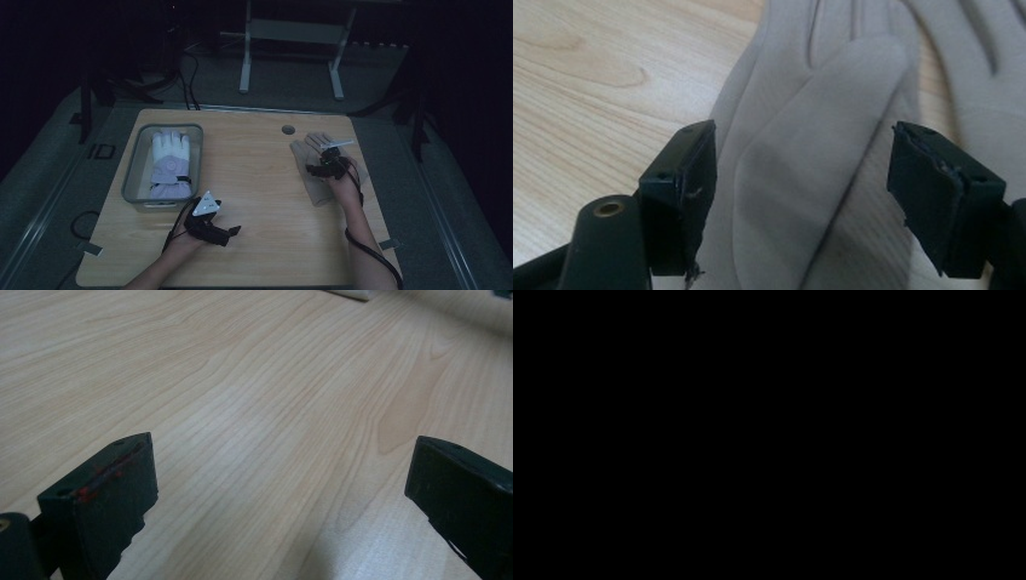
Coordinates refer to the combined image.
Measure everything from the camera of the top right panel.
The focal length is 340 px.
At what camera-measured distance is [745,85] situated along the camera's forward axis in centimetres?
14.1

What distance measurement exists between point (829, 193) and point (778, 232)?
2.1 cm

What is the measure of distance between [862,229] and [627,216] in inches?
2.75

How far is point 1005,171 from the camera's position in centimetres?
10.4

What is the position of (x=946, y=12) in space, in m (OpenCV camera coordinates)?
(0.079, -0.059, 0.145)

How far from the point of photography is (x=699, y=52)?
0.158 meters

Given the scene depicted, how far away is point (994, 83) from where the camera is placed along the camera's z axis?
12.8cm

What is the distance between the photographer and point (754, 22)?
0.537ft

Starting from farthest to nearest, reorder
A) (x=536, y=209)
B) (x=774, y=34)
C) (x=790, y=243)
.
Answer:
(x=774, y=34) > (x=536, y=209) > (x=790, y=243)

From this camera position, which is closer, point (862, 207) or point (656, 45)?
point (862, 207)

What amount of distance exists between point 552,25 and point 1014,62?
21.4 centimetres

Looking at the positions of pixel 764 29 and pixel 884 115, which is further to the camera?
pixel 764 29

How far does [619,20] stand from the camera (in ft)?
0.551

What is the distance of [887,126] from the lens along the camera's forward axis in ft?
0.405

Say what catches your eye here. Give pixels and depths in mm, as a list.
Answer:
- beige gloves (807,124): 125 mm

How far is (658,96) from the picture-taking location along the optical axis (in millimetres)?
150

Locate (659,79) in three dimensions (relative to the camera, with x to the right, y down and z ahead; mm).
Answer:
(-51, -31, 154)

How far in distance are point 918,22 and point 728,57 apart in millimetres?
91
